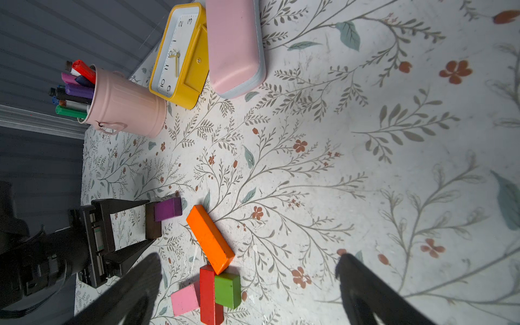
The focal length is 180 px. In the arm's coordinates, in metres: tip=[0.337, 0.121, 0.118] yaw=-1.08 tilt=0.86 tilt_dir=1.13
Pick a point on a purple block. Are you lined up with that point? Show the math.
Purple block: pixel (168, 209)
Spot straight below the gripper: (314, 231)
Gap right in the image ≈ -0.235 m
Gap up in the image ≈ 0.011 m
Image right, in the arm's axes = (cos(yaw), sin(yaw)) = (cos(-1.08), sin(-1.08)) = (0.471, -0.882)
Image up, in the arm's axes = (-sin(yaw), cos(yaw)) = (0.882, 0.471)
Move = gap right × image right + gap up × image up = -0.235 × (0.471, -0.882) + 0.011 × (0.882, 0.471) = (-0.101, 0.212) m
New position = tip + move = (0.337, 0.121) + (-0.101, 0.212) = (0.236, 0.333) m
Length of the move = √((-0.101)² + 0.212²) = 0.235 m
Lined up (within 0.02 m)? 0.235 ≥ 0.02, so no
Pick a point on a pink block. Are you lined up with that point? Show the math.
Pink block: pixel (187, 297)
Spot straight below the gripper: (314, 231)
Gap right in the image ≈ -0.178 m
Gap up in the image ≈ -0.098 m
Image right, in the arm's axes = (cos(yaw), sin(yaw)) = (cos(-1.08), sin(-1.08)) = (0.471, -0.882)
Image up, in the arm's axes = (-sin(yaw), cos(yaw)) = (0.882, 0.471)
Move = gap right × image right + gap up × image up = -0.178 × (0.471, -0.882) + (-0.098) × (0.882, 0.471) = (-0.170, 0.111) m
New position = tip + move = (0.337, 0.121) + (-0.170, 0.111) = (0.167, 0.232) m
Length of the move = √((-0.170)² + 0.111²) = 0.203 m
Lined up (within 0.02 m)? 0.203 ≥ 0.02, so no
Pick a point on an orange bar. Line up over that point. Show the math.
Orange bar: pixel (215, 247)
Spot straight below the gripper: (314, 231)
Gap right in the image ≈ -0.124 m
Gap up in the image ≈ -0.029 m
Image right, in the arm's axes = (cos(yaw), sin(yaw)) = (cos(-1.08), sin(-1.08)) = (0.471, -0.882)
Image up, in the arm's axes = (-sin(yaw), cos(yaw)) = (0.882, 0.471)
Move = gap right × image right + gap up × image up = -0.124 × (0.471, -0.882) + (-0.029) × (0.882, 0.471) = (-0.084, 0.096) m
New position = tip + move = (0.337, 0.121) + (-0.084, 0.096) = (0.253, 0.217) m
Length of the move = √((-0.084)² + 0.096²) = 0.128 m
Lined up before the move (within 0.02 m)? 0.128 ≥ 0.02, so no
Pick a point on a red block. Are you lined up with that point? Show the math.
Red block: pixel (212, 310)
Spot straight below the gripper: (314, 231)
Gap right in the image ≈ -0.129 m
Gap up in the image ≈ -0.100 m
Image right, in the arm's axes = (cos(yaw), sin(yaw)) = (cos(-1.08), sin(-1.08)) = (0.471, -0.882)
Image up, in the arm's axes = (-sin(yaw), cos(yaw)) = (0.882, 0.471)
Move = gap right × image right + gap up × image up = -0.129 × (0.471, -0.882) + (-0.100) × (0.882, 0.471) = (-0.149, 0.067) m
New position = tip + move = (0.337, 0.121) + (-0.149, 0.067) = (0.188, 0.188) m
Length of the move = √((-0.149)² + 0.067²) = 0.163 m
Lined up (within 0.02 m)? 0.163 ≥ 0.02, so no
